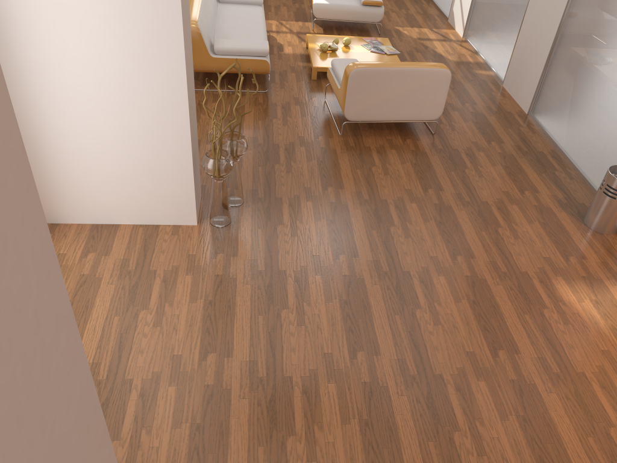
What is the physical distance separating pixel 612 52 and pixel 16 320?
464 cm

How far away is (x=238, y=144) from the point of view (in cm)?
353

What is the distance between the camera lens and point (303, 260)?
11.4ft

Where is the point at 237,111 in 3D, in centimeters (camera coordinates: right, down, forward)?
(-45, -77, 343)

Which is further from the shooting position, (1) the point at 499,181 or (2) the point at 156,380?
(1) the point at 499,181

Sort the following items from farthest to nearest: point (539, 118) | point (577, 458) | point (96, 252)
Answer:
point (539, 118) > point (96, 252) > point (577, 458)

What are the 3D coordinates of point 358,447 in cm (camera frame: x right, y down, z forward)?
(23, 100, 248)

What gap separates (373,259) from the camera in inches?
139

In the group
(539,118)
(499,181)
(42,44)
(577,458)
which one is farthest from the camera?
(539,118)

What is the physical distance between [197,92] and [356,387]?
362 centimetres

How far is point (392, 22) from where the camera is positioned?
7.50 metres

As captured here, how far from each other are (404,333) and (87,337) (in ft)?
5.70

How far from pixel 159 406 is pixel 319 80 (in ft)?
13.4

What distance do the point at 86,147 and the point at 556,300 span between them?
10.0ft

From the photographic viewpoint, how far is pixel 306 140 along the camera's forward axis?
4709mm

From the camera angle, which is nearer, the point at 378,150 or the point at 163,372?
the point at 163,372

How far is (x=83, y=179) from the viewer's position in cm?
338

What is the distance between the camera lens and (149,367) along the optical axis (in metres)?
2.74

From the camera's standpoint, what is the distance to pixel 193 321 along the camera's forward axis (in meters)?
3.00

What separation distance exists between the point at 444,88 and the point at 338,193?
144 cm

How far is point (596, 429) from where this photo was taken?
265 centimetres

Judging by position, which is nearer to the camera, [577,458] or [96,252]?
[577,458]

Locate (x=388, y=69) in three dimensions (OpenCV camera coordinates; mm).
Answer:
(667, -1347, 4432)
